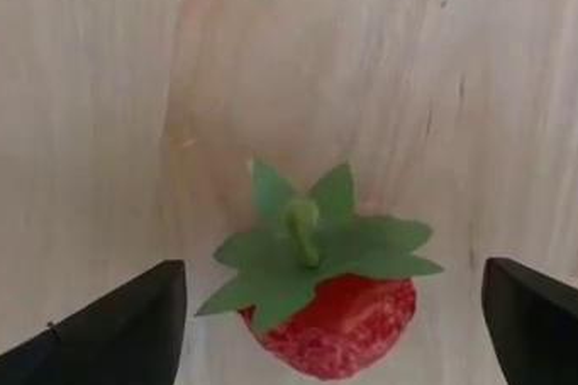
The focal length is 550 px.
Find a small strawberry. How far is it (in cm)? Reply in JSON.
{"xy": [321, 292], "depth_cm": 9.5}
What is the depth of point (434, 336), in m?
0.127
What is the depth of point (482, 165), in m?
0.117
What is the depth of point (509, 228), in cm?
12.1
